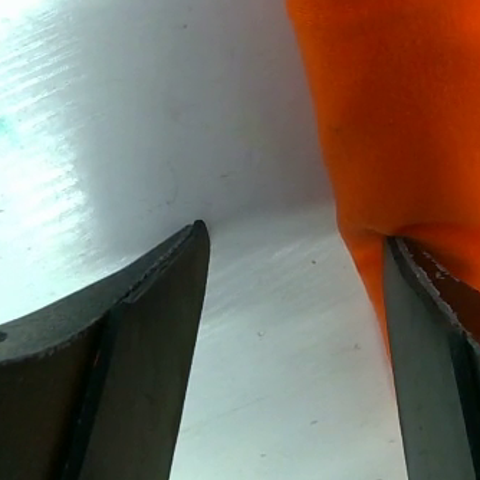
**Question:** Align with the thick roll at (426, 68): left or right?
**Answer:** right

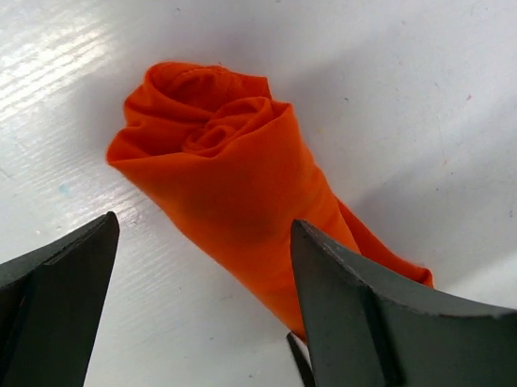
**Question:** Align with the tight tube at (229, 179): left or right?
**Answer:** right

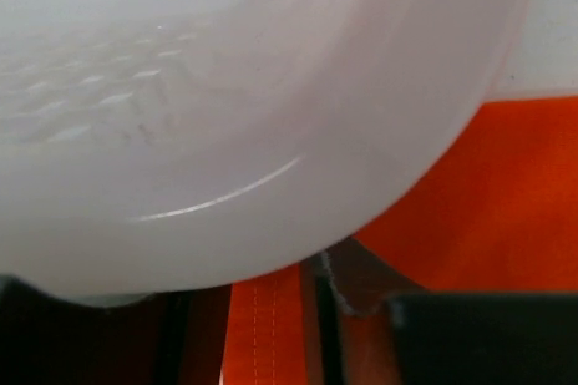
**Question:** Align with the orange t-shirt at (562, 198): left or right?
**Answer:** right

